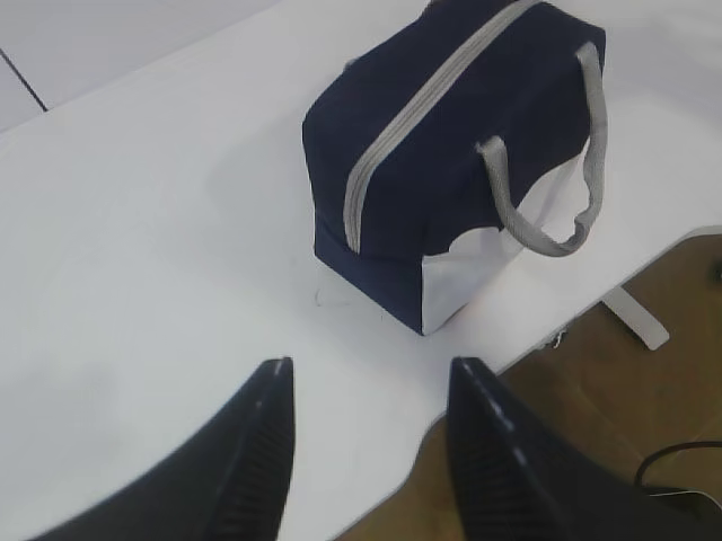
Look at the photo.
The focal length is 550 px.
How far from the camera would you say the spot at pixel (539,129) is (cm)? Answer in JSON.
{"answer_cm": 39}
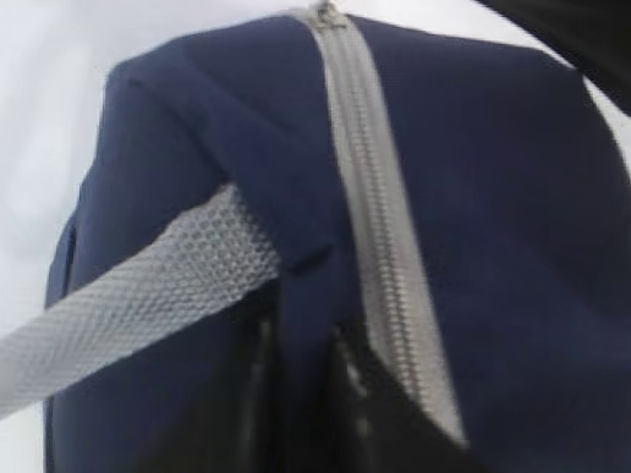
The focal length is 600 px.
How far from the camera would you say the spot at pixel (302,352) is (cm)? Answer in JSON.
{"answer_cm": 11}
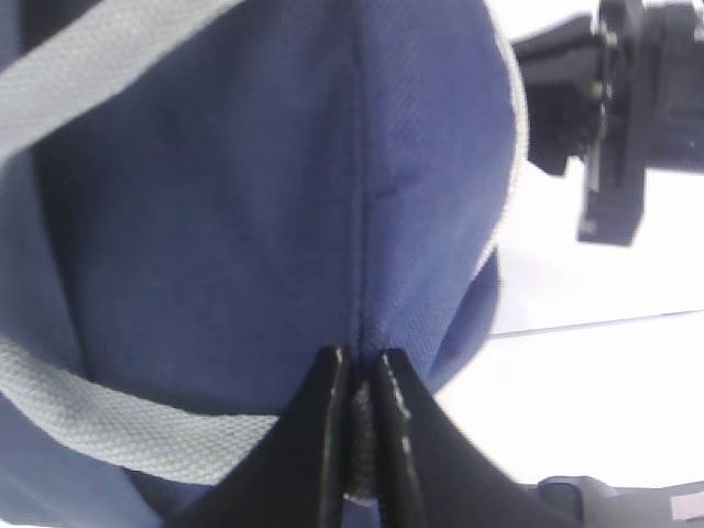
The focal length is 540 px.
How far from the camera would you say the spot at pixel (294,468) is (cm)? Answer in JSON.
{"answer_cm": 7}
